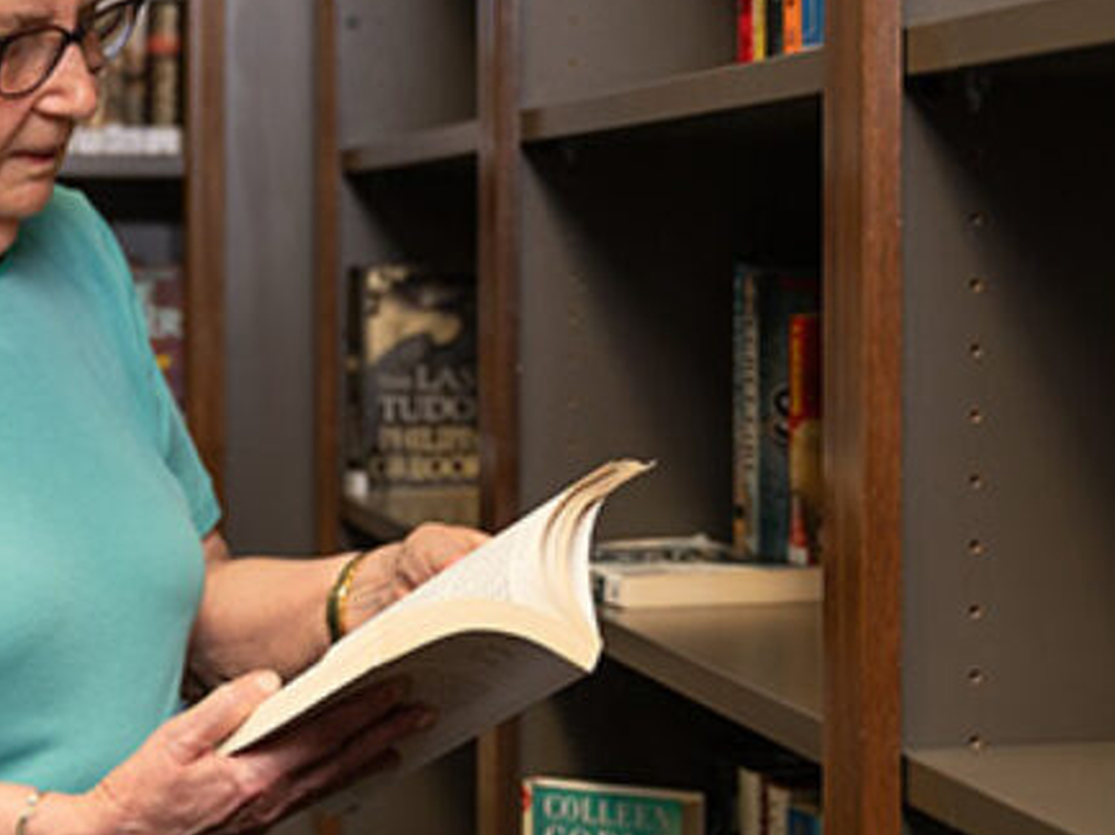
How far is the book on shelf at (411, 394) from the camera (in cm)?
262.3
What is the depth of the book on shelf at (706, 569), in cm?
188.3
